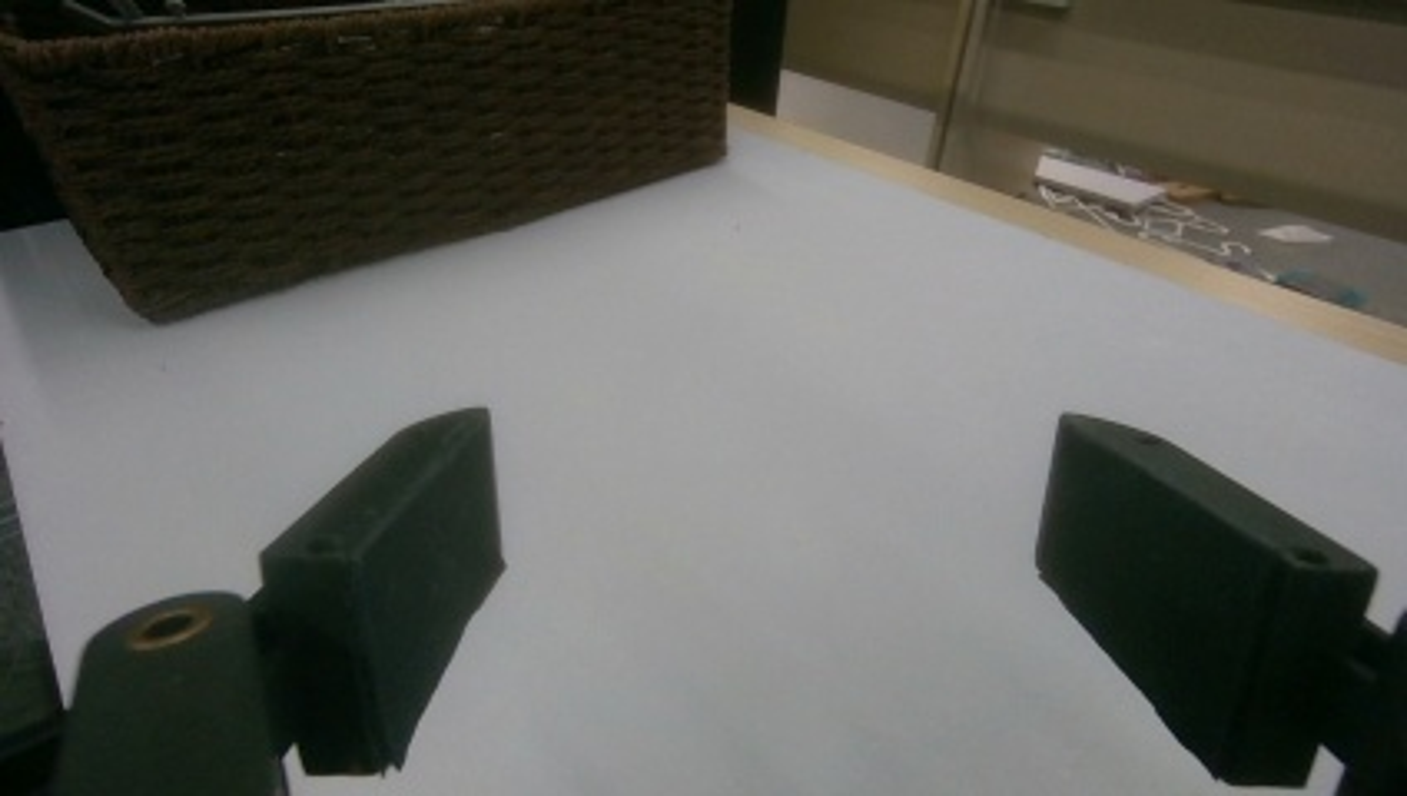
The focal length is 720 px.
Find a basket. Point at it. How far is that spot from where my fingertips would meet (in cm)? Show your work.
Where the fingertips would meet: pixel (758, 453), depth ≈ 11.2 cm
Basket: pixel (383, 150), depth ≈ 36.6 cm
Ahead = object depth - fingertip depth = 36.6 - 11.2 = 25.4 cm
Right of the fingertips ≈ -17.1 cm
Down from the fingertips ≈ -13.6 cm
Total distance = sqrt(ahead^2 + right^2 + down^2) = sqrt(25.4^2 + (-17.1)^2 + (-13.6)^2) = 33.5 cm
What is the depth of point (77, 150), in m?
0.291
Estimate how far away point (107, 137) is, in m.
0.295
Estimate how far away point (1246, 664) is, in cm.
6.9
